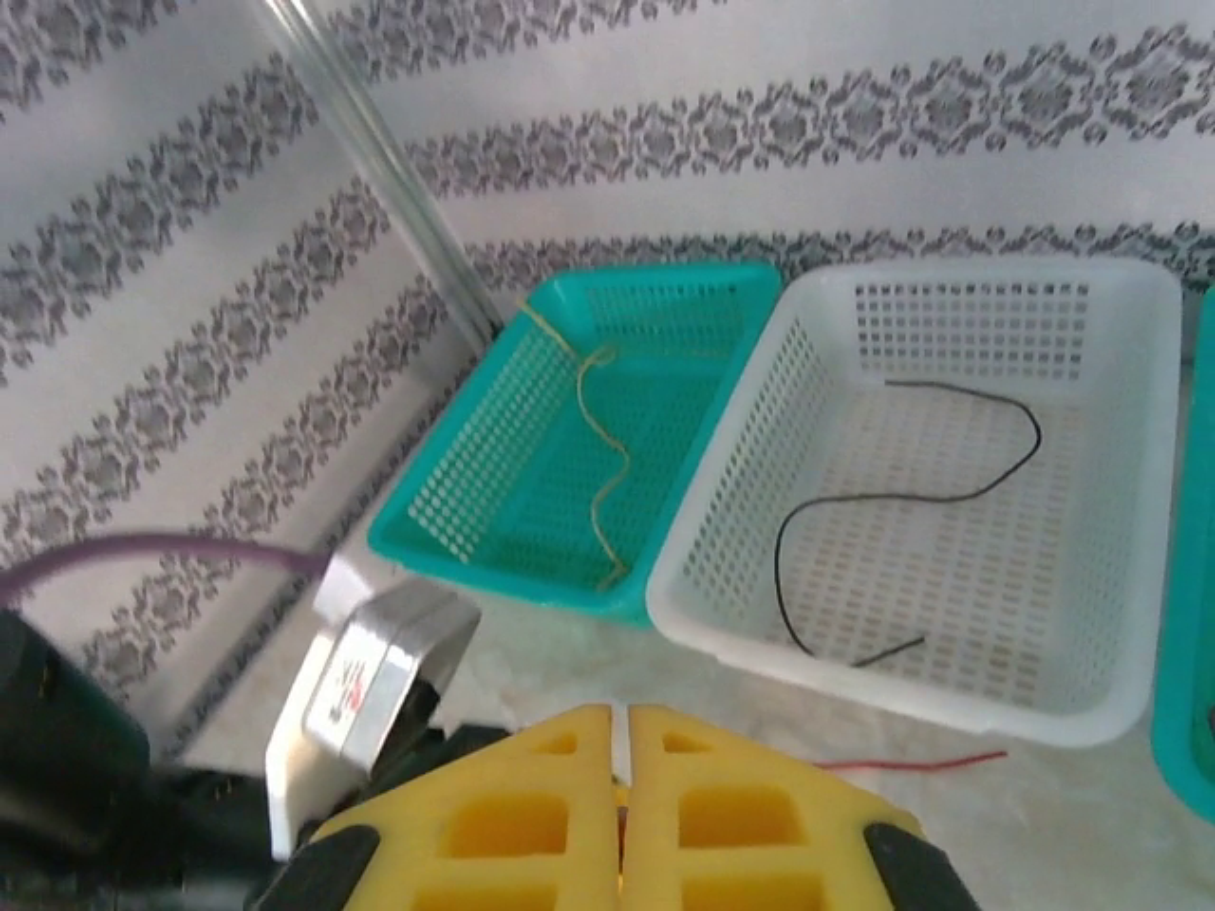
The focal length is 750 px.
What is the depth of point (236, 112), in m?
0.694
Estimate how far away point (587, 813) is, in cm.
6.6
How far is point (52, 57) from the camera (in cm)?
57.8
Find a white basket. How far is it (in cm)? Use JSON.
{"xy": [1031, 583], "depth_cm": 48.2}
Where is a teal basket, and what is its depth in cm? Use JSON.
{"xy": [486, 513], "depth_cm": 69.7}
